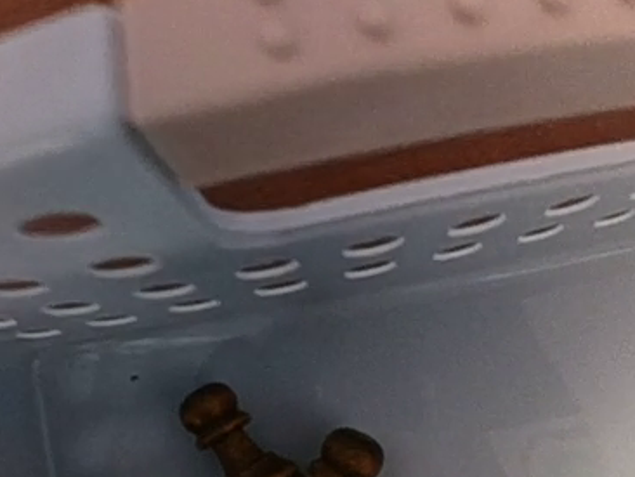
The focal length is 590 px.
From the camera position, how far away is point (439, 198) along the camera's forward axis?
7.2 cm

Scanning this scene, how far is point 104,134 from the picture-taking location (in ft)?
0.129

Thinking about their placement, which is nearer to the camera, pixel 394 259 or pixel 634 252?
pixel 394 259

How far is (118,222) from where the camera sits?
0.054 metres

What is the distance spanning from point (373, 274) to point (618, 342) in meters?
0.057

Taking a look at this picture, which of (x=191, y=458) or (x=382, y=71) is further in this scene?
(x=191, y=458)

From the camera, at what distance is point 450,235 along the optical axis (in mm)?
85

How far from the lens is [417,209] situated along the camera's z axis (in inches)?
2.88

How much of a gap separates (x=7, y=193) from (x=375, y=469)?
8.2 centimetres

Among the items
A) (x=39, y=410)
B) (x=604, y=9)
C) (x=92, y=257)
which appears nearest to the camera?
(x=604, y=9)

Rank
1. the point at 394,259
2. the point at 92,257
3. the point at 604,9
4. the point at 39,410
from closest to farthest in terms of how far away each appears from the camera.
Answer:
the point at 604,9 < the point at 92,257 < the point at 394,259 < the point at 39,410

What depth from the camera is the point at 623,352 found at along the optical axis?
0.364 ft

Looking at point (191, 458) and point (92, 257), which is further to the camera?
point (191, 458)

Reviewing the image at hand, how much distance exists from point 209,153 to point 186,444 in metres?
0.083

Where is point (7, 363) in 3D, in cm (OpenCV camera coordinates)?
(-6.1, 2.5, 10.3)

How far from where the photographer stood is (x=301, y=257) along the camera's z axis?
81 millimetres

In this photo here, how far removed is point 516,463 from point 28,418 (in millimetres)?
100

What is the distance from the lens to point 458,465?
4.25 inches

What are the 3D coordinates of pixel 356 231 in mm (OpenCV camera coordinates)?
(5, -1, 75)

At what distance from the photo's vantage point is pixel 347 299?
0.362ft

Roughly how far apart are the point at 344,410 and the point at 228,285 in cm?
4.0

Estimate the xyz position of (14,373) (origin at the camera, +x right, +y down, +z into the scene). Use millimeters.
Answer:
(-61, 27, 106)
